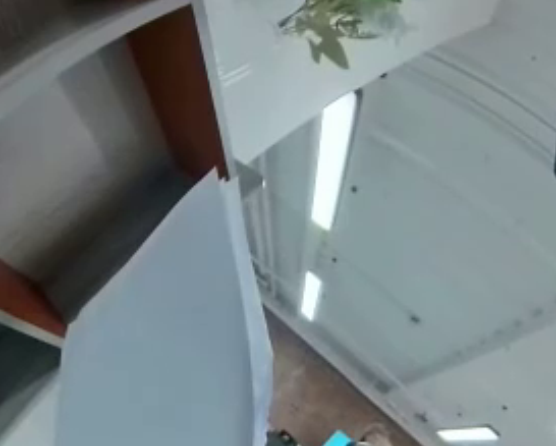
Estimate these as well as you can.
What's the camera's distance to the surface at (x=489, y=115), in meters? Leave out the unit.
1.593
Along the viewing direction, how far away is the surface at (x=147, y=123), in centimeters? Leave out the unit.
39.7
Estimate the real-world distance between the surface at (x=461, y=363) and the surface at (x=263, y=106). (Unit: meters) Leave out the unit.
3.351
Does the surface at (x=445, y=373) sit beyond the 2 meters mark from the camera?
yep
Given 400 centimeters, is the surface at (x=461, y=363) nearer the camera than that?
yep
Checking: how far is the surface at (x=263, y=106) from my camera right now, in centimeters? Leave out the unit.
55.7
